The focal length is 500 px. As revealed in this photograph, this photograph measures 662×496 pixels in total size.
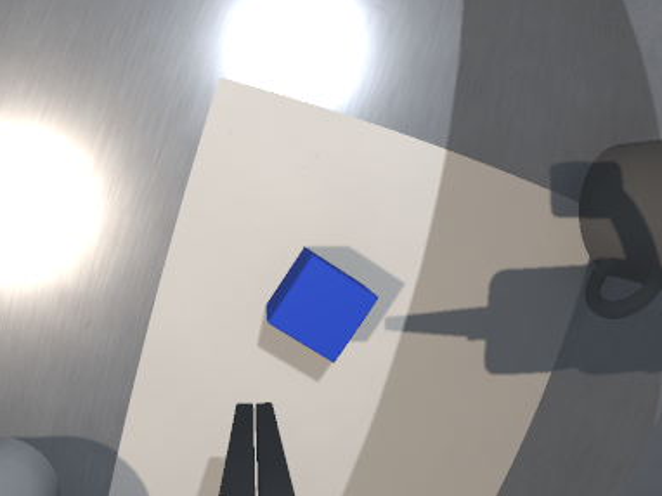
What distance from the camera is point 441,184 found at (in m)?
0.28

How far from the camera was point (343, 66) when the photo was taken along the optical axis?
0.27 metres

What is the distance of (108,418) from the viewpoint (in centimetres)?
26.5

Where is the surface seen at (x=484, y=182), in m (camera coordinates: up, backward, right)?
(0.037, -0.282, 0.090)

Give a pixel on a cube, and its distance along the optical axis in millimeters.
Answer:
[319, 306], 235 millimeters

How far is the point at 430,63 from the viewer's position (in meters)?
0.27

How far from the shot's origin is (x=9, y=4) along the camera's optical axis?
22.9 centimetres

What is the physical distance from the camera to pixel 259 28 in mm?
256

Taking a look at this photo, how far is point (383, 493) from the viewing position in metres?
0.29

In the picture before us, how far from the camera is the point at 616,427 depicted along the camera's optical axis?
1.063 ft

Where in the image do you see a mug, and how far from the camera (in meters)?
(642, 219), 0.235 meters
